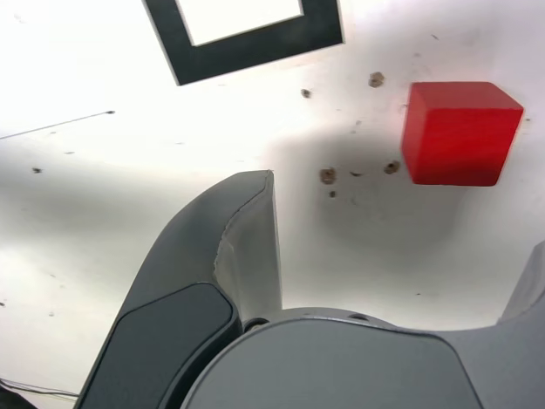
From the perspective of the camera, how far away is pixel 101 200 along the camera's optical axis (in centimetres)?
26.3

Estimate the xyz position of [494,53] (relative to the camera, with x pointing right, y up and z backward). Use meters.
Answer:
(0.110, 0.075, -0.168)

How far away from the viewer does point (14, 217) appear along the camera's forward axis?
0.956 feet

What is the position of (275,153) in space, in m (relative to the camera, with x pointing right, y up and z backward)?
(0.002, 0.033, -0.218)

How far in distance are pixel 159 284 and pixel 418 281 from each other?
0.780 feet

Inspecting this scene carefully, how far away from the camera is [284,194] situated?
0.235m

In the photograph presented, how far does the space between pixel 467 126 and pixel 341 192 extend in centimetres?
9.2

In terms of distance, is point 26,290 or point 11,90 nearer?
point 11,90

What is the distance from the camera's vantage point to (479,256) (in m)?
0.242

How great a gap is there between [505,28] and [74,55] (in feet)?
0.758

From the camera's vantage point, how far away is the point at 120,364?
0.201 ft

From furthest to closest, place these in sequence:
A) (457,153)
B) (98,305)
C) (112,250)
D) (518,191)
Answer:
(98,305) → (112,250) → (518,191) → (457,153)

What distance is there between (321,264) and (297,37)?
0.542 feet

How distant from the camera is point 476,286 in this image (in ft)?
0.847

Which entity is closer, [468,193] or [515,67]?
[515,67]

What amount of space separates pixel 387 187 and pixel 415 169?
0.174ft

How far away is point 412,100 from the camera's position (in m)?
0.178

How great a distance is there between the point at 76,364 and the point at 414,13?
527 millimetres

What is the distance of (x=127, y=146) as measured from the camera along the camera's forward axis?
231 millimetres

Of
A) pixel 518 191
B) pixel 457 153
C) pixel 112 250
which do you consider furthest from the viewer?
pixel 112 250

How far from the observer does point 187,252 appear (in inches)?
3.26

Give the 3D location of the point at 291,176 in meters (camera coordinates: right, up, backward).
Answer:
(0.013, 0.018, -0.226)
